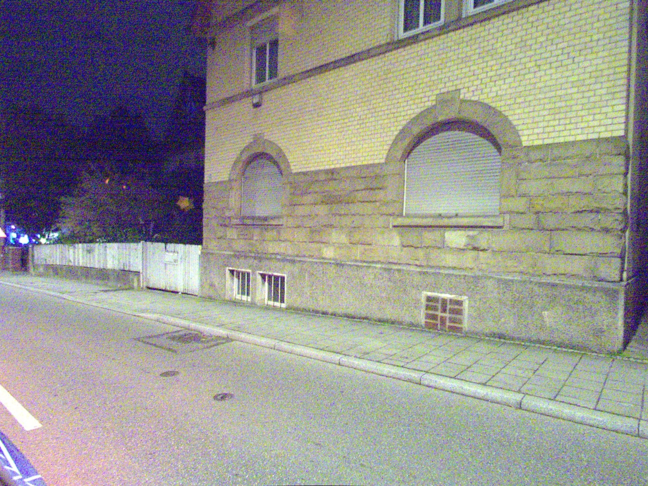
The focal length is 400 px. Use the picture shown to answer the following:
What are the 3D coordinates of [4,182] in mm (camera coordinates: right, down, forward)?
(-21820, -3986, 27392)

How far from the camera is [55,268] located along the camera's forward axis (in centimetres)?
1871

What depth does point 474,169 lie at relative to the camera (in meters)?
6.37

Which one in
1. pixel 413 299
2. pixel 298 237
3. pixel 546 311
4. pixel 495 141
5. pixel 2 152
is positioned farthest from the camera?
pixel 2 152

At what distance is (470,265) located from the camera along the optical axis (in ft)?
20.2

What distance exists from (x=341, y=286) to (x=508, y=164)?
356 centimetres

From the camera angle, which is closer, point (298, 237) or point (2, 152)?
point (298, 237)

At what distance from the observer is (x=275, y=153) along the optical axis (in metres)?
9.06

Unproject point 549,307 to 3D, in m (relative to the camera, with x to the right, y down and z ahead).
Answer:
(3.00, 0.83, 5.41)

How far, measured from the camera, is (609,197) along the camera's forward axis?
16.4 ft

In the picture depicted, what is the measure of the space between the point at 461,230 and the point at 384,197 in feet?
4.98

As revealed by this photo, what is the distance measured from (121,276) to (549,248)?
13.3 m

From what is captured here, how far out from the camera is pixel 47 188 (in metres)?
27.0

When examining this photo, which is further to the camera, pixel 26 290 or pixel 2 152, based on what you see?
pixel 2 152

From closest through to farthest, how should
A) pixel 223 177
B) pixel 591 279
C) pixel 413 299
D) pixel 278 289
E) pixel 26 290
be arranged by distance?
pixel 591 279
pixel 413 299
pixel 278 289
pixel 223 177
pixel 26 290

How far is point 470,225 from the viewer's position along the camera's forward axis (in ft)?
20.4

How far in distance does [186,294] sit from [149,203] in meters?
7.68

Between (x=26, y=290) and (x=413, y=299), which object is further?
(x=26, y=290)

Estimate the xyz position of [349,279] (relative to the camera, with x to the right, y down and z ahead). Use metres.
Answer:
(0.48, 0.66, 7.53)

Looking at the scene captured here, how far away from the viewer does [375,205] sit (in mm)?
7297

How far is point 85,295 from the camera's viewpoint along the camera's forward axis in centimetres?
1204

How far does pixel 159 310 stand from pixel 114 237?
876 centimetres

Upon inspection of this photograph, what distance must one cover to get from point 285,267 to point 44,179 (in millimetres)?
26786
